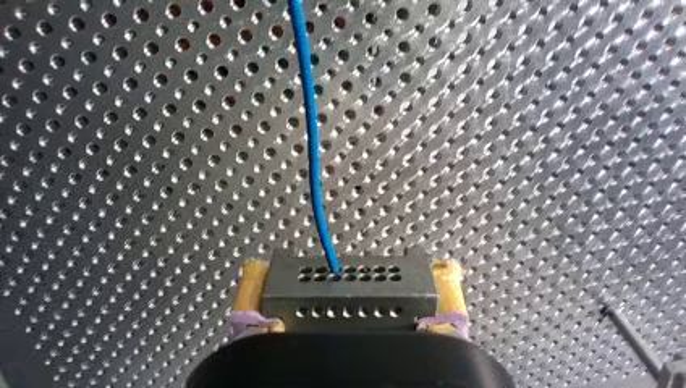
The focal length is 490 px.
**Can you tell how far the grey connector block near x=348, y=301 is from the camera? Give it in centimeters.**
11.3

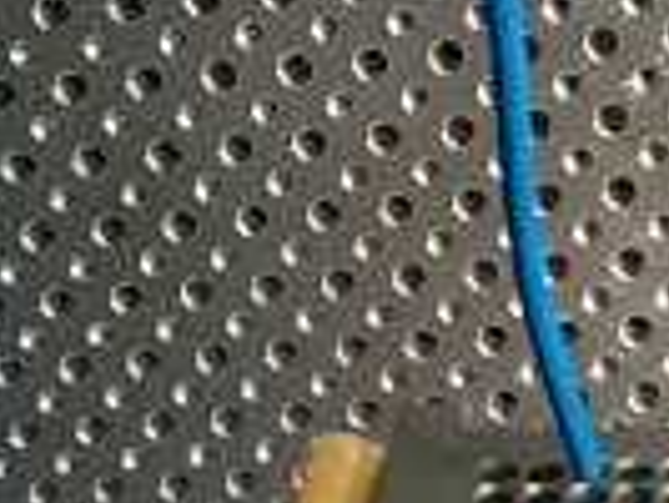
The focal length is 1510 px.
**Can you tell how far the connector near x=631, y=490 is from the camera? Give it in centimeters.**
11.6

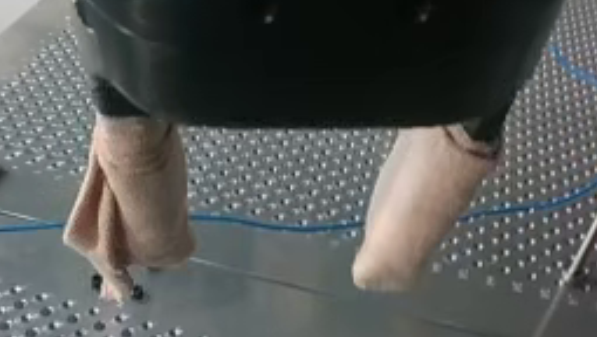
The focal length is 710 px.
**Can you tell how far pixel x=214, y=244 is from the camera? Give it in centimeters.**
54.8

